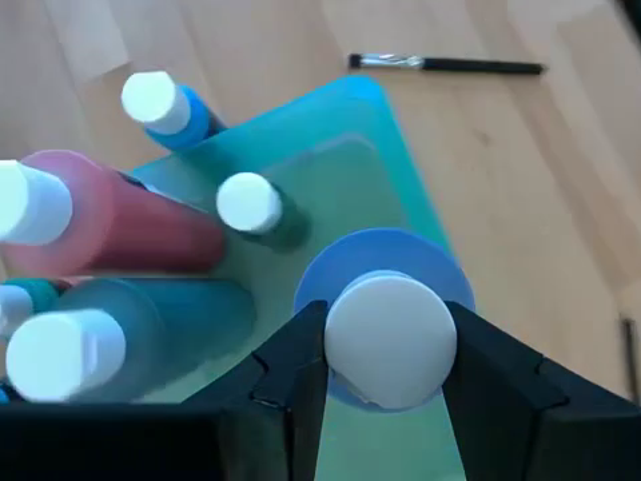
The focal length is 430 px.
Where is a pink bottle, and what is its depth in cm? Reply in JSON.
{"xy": [76, 219], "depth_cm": 15.8}
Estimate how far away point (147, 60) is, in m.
0.314
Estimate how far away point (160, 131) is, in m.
0.218
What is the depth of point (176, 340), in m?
0.177
